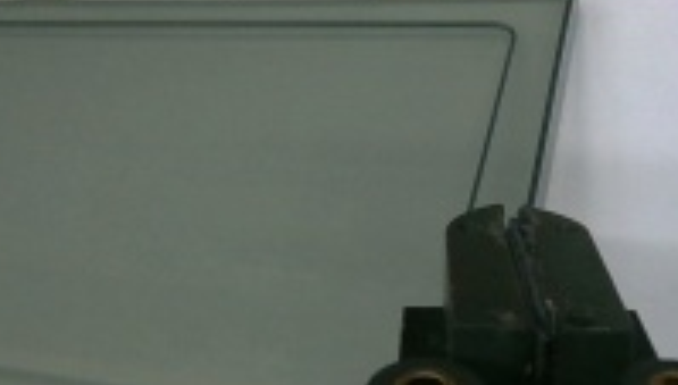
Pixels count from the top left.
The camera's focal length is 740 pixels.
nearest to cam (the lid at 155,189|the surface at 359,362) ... The surface at 359,362.
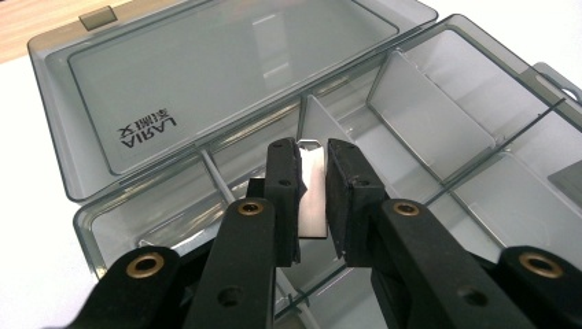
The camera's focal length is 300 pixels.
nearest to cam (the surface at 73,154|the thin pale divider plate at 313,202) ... The thin pale divider plate at 313,202.
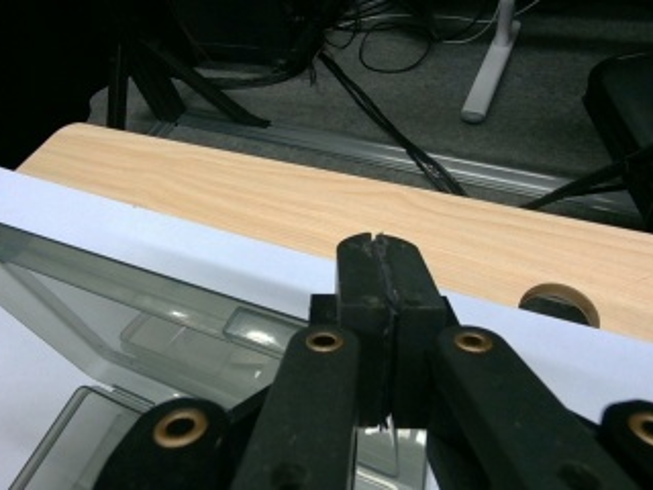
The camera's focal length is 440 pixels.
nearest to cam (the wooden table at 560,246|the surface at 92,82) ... The wooden table at 560,246.
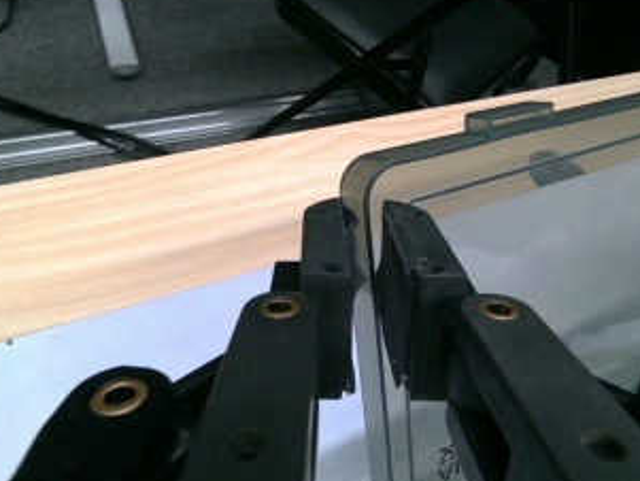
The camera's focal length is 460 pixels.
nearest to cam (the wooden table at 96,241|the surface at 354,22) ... The wooden table at 96,241.
